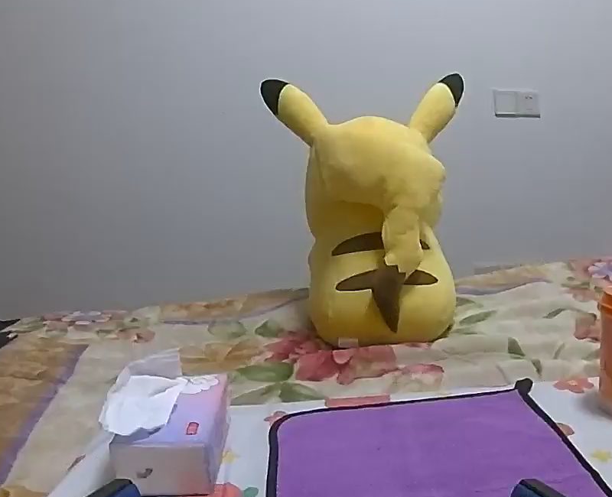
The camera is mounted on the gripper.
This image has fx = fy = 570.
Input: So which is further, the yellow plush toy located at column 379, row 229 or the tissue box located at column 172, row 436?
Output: The yellow plush toy
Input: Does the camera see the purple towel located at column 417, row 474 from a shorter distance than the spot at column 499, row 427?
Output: Yes
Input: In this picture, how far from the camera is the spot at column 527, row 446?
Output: 50.2 cm
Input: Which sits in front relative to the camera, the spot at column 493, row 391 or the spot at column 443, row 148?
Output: The spot at column 493, row 391
